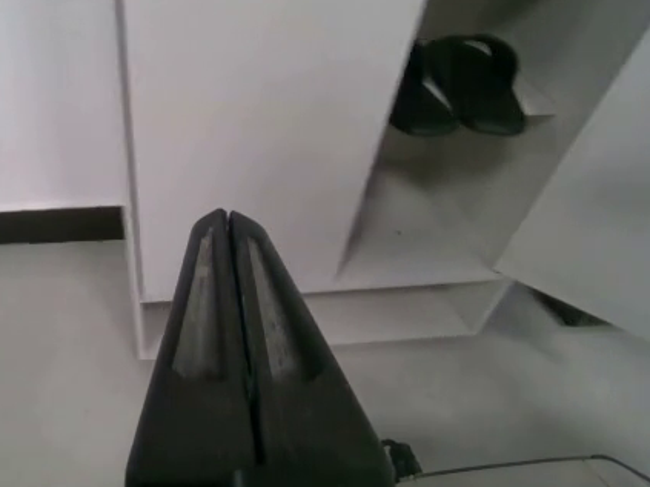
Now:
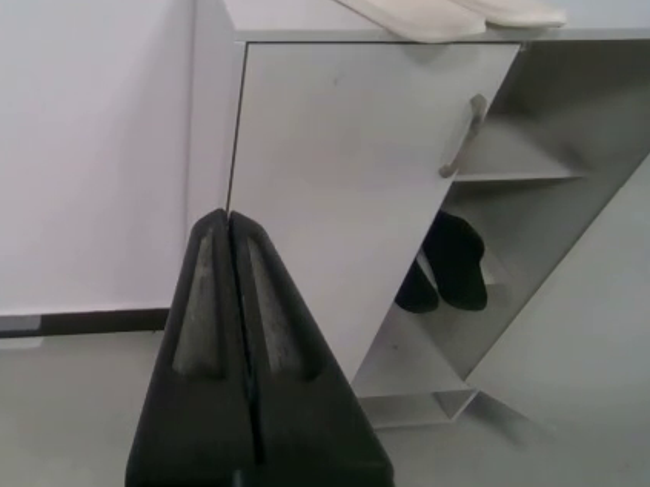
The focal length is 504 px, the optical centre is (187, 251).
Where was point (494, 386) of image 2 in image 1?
[532, 268]
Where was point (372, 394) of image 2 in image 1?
[368, 285]
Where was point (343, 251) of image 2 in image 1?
[298, 4]
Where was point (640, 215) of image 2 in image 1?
out of view
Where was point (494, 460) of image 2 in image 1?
[536, 381]
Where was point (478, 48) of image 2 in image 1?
out of view
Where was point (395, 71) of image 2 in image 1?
out of view
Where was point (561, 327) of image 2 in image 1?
[628, 155]
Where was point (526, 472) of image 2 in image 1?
[581, 395]
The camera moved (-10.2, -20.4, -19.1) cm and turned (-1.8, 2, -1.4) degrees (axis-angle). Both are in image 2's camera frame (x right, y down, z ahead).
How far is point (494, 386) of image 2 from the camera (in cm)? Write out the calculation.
Same point in image 1: (532, 268)
Lens distortion: small
Corrected for the turn = (532, 268) rotated by (1.8, -2, 1.4) degrees = (506, 260)
Shift in y = 260 - 386 = -126 px
Pixels from centre = 260 - 251 = 9 px
Depth = (focal length * move down - pixels from centre * move ahead) / shift = (504 * (-20.4) - 9 * (-19.1)) / (-126) = (-10281.6 - (-171.9)) / (-126) = -10109.7 / (-126) = 80.2 cm
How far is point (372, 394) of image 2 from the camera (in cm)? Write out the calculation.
Same point in image 1: (368, 285)
Lens distortion: small
Corrected for the turn = (368, 285) rotated by (1.8, -2, 1.4) degrees = (347, 273)
Shift in y = 273 - 394 = -121 px
Pixels from centre = 273 - 251 = 22 px
Depth = (focal length * move down - pixels from centre * move ahead) / shift = (504 * (-20.4) - 22 * (-19.1)) / (-121) = (-10281.6 - (-420.2)) / (-121) = -9861.4 / (-121) = 81.5 cm
